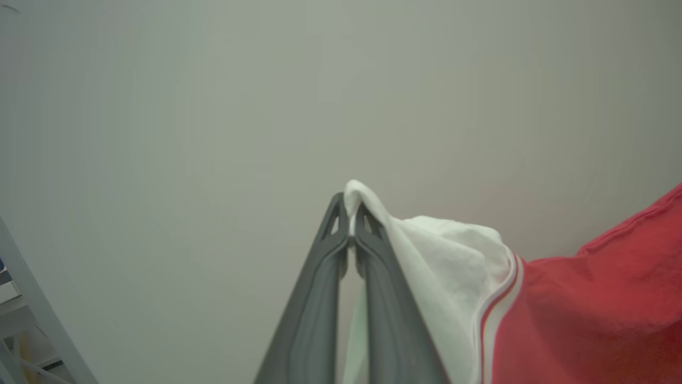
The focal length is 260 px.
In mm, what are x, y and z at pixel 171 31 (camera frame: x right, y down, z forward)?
(-223, -199, 332)

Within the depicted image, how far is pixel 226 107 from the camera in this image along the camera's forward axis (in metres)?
0.348

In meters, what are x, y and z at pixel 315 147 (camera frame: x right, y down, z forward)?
(-0.035, -0.048, 0.350)

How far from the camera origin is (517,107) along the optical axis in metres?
0.340

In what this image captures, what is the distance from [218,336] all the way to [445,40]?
1.661 feet

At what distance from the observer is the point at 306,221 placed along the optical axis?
35.8cm

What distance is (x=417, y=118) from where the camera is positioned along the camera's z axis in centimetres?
34.5

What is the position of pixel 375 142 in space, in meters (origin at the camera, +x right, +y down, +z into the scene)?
(0.047, -0.055, 0.348)

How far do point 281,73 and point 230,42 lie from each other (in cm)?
7.8

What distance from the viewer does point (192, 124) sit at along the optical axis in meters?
0.351

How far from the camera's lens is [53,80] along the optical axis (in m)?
0.328

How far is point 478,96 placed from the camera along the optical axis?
339mm

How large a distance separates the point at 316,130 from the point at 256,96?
0.092 meters

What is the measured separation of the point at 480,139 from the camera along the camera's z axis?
1.150 feet

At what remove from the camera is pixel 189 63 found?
0.340 m

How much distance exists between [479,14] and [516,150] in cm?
18.6

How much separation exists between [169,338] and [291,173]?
0.289m

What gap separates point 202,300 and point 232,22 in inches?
14.81
